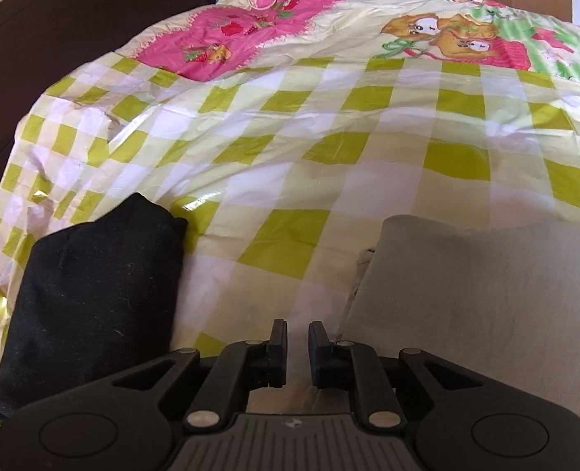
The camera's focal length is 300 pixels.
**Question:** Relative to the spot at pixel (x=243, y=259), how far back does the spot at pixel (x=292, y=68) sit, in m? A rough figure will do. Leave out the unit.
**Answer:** 0.20

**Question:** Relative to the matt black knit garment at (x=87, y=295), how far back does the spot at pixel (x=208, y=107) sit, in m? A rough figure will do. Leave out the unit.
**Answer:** 0.21

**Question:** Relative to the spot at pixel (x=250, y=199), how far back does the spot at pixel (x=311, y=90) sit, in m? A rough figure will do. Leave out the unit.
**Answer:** 0.12

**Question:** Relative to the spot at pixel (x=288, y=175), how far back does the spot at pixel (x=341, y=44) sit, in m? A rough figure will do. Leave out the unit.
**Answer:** 0.23

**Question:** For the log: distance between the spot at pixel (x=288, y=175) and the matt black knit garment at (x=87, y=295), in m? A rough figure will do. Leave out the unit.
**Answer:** 0.20

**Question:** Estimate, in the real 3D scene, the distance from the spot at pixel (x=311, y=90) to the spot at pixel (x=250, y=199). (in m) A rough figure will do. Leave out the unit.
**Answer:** 0.21

